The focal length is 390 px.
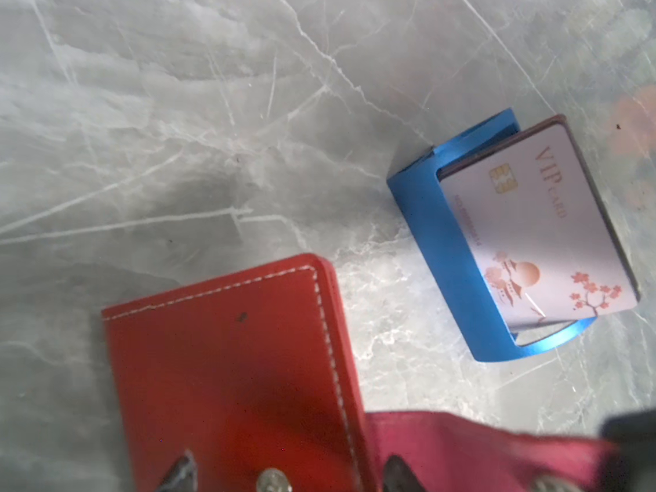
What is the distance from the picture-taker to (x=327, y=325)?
0.283ft

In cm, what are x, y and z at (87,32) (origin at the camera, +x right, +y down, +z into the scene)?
(-8.5, -7.0, 13.1)

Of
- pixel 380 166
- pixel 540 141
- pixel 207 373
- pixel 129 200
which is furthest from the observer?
pixel 380 166

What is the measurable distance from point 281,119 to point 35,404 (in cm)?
13.1

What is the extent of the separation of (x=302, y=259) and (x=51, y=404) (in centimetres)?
8.9

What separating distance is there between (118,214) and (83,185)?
13 mm

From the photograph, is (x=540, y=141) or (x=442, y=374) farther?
(x=442, y=374)

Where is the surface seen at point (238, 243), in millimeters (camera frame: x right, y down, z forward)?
(-36, -1, 150)

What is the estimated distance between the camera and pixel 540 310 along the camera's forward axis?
200mm

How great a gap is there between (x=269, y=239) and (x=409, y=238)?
79 mm

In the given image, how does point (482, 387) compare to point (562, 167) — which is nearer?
point (562, 167)

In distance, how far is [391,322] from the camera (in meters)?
0.187

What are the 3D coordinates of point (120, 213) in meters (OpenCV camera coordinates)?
(-0.071, -0.010, 0.128)

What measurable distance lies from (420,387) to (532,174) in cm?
10.5

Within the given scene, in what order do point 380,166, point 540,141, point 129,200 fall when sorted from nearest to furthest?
point 129,200, point 540,141, point 380,166

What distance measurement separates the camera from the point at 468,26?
26.1cm

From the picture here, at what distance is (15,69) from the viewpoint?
0.117 m

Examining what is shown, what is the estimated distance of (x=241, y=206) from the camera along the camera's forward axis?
15.3 centimetres

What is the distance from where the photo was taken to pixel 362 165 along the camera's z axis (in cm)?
19.3

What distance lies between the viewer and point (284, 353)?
0.089 meters

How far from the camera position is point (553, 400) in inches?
9.77

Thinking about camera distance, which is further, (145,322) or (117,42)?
(117,42)

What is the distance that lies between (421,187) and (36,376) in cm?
16.9
